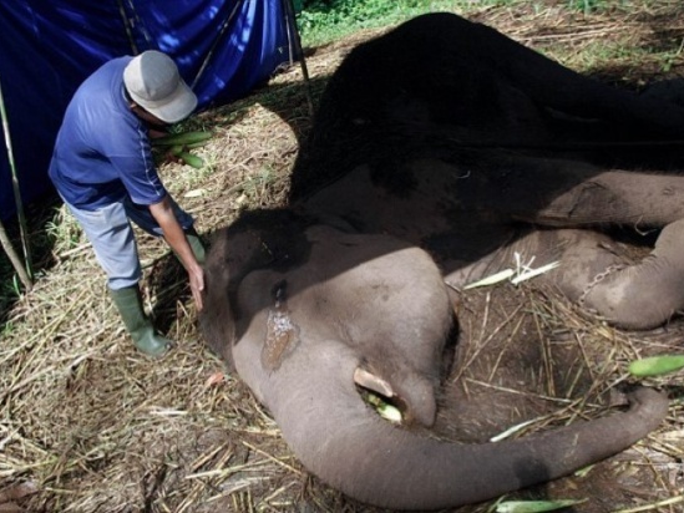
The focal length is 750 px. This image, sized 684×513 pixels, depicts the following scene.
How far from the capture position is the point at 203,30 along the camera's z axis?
32.5 ft

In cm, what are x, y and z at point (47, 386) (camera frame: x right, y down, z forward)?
(-186, 82, 481)

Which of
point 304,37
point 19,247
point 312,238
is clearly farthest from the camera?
point 304,37

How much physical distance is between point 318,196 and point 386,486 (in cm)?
209

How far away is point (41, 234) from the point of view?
6.83 metres

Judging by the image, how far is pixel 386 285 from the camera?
3.46m

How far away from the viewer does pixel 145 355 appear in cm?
479

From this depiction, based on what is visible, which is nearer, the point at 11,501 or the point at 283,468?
the point at 283,468

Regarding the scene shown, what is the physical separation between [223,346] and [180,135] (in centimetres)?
454

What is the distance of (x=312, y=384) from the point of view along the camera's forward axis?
305 cm

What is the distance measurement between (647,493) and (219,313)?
6.83ft

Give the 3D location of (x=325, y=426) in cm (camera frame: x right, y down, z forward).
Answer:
(-6, 65, 288)

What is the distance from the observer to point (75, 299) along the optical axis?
556 cm

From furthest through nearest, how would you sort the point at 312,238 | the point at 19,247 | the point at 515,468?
the point at 19,247 → the point at 312,238 → the point at 515,468

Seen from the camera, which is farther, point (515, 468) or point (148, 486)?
point (148, 486)

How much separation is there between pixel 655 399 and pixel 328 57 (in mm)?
7387

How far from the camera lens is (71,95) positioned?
26.9 feet

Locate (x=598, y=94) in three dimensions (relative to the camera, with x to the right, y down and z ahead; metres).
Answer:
(1.61, -1.02, 4.72)

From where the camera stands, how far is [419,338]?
3.27 m

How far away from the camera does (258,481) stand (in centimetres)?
342

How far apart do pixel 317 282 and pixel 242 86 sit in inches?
286

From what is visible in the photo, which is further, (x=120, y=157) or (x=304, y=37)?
(x=304, y=37)

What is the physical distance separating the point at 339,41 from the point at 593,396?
28.5ft
